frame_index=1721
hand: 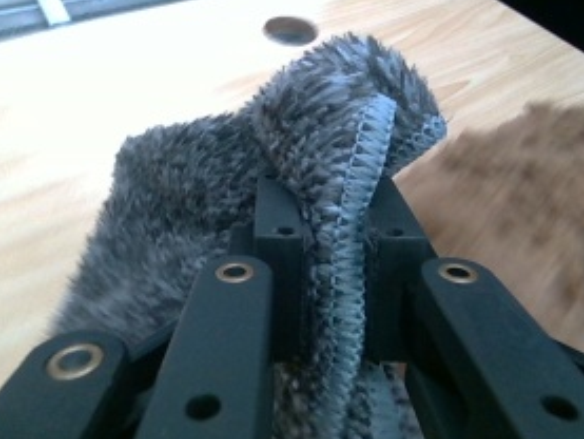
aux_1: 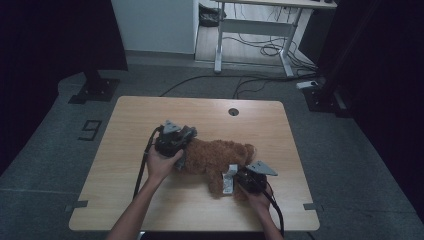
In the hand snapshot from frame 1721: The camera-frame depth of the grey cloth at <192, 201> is 14 cm.
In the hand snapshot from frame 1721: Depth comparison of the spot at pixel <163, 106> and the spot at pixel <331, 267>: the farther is the spot at pixel <163, 106>.
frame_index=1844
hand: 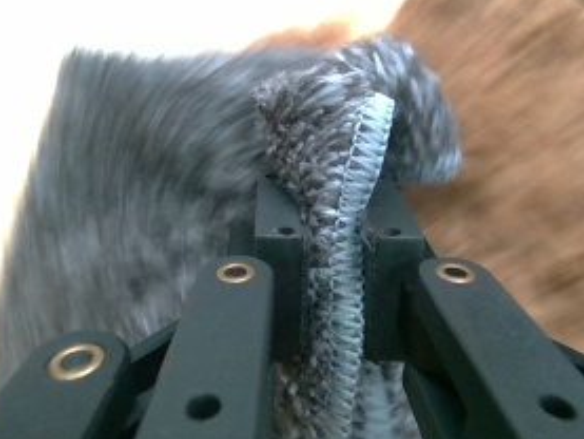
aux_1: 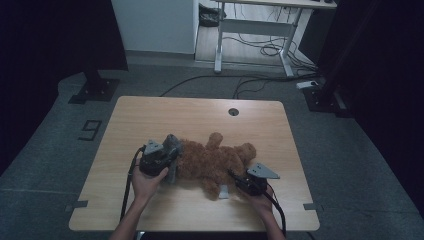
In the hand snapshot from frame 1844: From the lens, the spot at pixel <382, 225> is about 9 cm away.
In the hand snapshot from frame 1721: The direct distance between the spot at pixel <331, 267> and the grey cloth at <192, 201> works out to 7 cm.
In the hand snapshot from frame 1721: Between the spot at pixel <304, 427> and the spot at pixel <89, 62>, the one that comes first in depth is the spot at pixel <304, 427>.
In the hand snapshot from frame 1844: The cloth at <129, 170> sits 14 cm from the camera.
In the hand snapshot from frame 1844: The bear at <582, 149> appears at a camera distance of 14 cm.
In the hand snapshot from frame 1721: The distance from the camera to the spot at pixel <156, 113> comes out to 33 cm.
